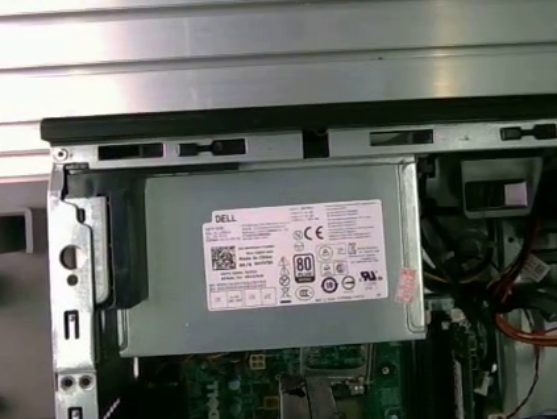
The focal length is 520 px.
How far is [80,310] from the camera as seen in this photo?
0.679ft

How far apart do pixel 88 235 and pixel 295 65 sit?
23.0cm

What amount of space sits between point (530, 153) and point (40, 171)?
323 mm

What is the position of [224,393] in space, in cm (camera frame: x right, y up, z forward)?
(-3.7, -12.7, 36.3)

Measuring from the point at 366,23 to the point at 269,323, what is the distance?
0.846ft

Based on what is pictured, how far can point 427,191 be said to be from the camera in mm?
379

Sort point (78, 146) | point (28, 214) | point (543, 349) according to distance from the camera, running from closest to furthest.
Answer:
point (78, 146)
point (28, 214)
point (543, 349)

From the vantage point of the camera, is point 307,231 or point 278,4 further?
point 278,4

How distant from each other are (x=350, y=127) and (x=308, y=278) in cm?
6.6

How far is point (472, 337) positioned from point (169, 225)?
0.782 feet

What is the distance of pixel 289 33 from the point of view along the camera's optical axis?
384 mm

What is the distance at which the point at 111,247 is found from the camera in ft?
0.689

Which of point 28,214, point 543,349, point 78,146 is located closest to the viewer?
point 78,146

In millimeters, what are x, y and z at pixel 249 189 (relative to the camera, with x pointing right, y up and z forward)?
(-12, 9, 223)

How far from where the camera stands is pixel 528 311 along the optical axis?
0.343 meters

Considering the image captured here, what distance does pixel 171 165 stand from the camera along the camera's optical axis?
21.3 centimetres

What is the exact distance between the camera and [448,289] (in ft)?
1.193

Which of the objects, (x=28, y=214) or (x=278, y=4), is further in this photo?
(x=278, y=4)

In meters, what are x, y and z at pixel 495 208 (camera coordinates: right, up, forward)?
(0.096, 0.000, 0.230)

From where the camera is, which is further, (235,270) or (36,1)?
(36,1)

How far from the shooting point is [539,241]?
0.375 m

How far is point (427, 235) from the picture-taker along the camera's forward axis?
367mm

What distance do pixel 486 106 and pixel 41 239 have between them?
11.11 inches
